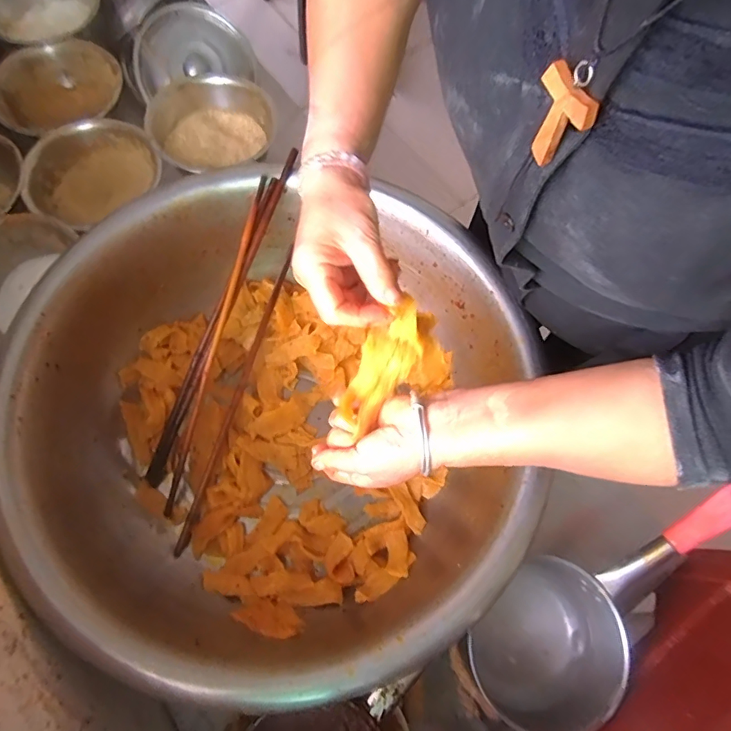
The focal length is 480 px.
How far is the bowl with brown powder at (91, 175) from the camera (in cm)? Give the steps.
Edges: (27, 207), (145, 132)
Real span ≈ 20.4 cm
Apparent span = √((145 - 27)² + (207 - 132)²) = 140 px
Depth = focal length · real span / apparent span = 480 · 20.4 / 140 = 69.9 cm
